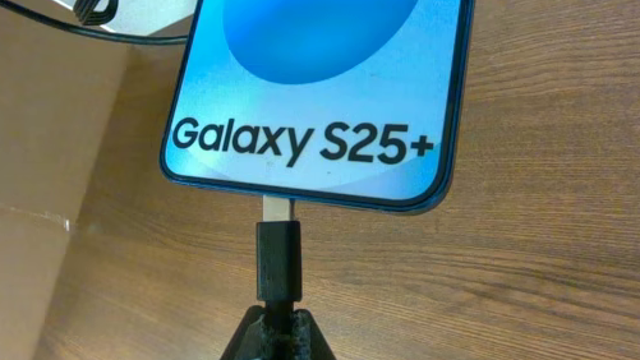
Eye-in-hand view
Query: Please report the distance between the lens and the phone located at (x=321, y=69). Measure in centimeters. A rough figure will do.
Result: 10cm
Query: Estimate the distance between the camera and the charger located at (x=279, y=261). Measure in centimeters. A rough figure will do.
Result: 9cm
Query: Give the 3D distance separating the charger located at (x=279, y=261) and the point at (x=178, y=23). Measure in centimeters. A rough figure will do.
Result: 79cm
